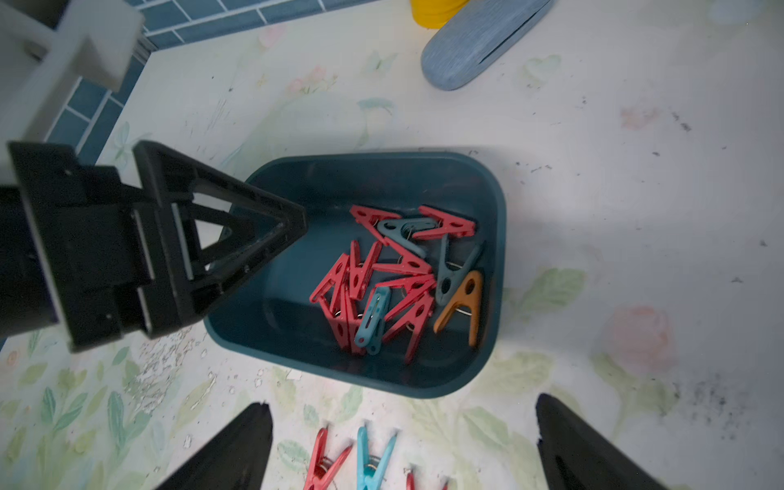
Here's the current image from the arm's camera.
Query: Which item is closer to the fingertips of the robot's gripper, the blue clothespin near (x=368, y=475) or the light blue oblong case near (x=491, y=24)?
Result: The blue clothespin
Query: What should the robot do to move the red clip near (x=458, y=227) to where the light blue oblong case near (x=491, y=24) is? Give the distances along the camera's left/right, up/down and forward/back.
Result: Right: 3.9 cm, up: 19.6 cm and forward: 2.6 cm
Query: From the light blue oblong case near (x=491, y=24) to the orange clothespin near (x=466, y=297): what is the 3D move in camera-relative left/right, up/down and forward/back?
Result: Left: 4.0 cm, down: 25.2 cm and back: 5.7 cm
